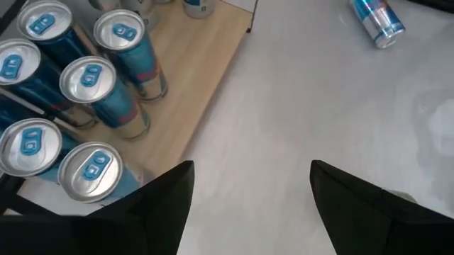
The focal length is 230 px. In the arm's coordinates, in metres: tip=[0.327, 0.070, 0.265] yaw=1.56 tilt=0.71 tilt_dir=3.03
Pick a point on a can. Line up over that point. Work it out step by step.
Can: pixel (29, 73)
Going straight down, the gripper lands at: (222, 201)
Error right in the picture: about -0.192 m
Error up in the picture: about 0.107 m
Picture right, in the arm's axes = (cos(yaw), sin(yaw)) = (cos(1.56), sin(1.56)) = (0.011, 1.000)
Picture up, in the arm's axes = (-sin(yaw), cos(yaw)) = (-1.000, 0.011)
Move = error right * picture right + error up * picture up = -0.192 * (0.011, 1.000) + 0.107 * (-1.000, 0.011) = (-0.109, -0.191) m
Target = tip + move = (0.327, 0.070) + (-0.109, -0.191) = (0.218, -0.121) m
Distance to move = sqrt((-0.109)^2 + (-0.191)^2) = 0.220 m
Lined up before moving (within 0.02 m)? 0.220 >= 0.02, so no
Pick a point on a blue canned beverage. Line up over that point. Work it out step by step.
Blue canned beverage: pixel (35, 145)
Going straight down, the gripper lands at: (222, 201)
Error right in the picture: about -0.168 m
Error up in the picture: about 0.036 m
Picture right, in the arm's axes = (cos(yaw), sin(yaw)) = (cos(1.56), sin(1.56)) = (0.011, 1.000)
Picture up, in the arm's axes = (-sin(yaw), cos(yaw)) = (-1.000, 0.011)
Move = error right * picture right + error up * picture up = -0.168 * (0.011, 1.000) + 0.036 * (-1.000, 0.011) = (-0.038, -0.168) m
Target = tip + move = (0.327, 0.070) + (-0.038, -0.168) = (0.289, -0.098) m
Distance to move = sqrt((-0.038)^2 + (-0.168)^2) = 0.172 m
Lined up before moving (within 0.02 m)? 0.172 >= 0.02, so no
